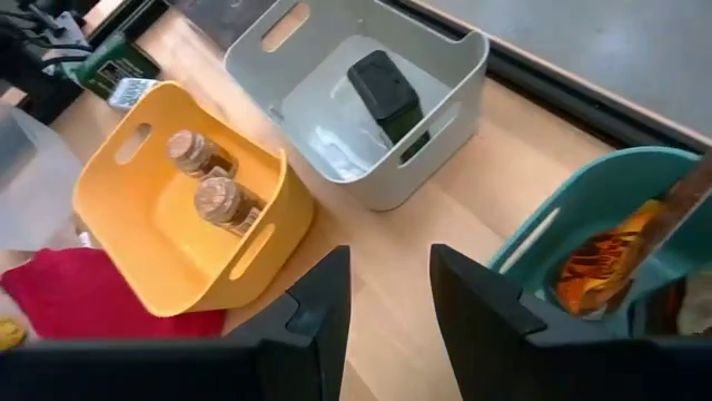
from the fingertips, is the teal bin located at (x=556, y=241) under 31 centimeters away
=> yes
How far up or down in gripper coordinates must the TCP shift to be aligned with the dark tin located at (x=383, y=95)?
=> 3.7 centimeters up
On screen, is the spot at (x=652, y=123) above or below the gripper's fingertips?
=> above
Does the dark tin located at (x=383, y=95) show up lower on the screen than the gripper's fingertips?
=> no
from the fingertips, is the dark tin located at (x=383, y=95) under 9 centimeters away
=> no
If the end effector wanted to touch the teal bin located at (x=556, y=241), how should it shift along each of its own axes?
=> 11.6 centimeters right / 4.8 centimeters down / 10.7 centimeters forward
